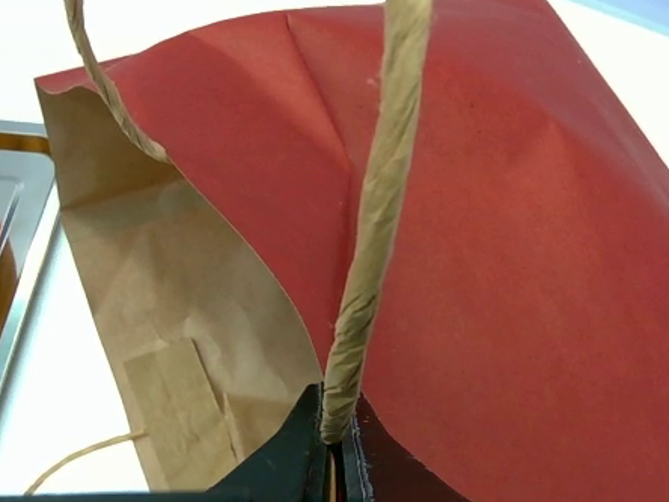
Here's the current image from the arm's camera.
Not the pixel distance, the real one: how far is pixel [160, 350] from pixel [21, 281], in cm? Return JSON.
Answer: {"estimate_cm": 13.5}
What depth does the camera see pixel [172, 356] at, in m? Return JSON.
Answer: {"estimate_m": 0.335}
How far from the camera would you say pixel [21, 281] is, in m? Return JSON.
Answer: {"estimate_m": 0.401}
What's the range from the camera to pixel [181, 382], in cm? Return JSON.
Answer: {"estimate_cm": 33.2}
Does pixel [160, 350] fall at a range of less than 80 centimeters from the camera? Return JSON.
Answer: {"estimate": true}
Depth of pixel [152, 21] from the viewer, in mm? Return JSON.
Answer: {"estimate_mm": 491}
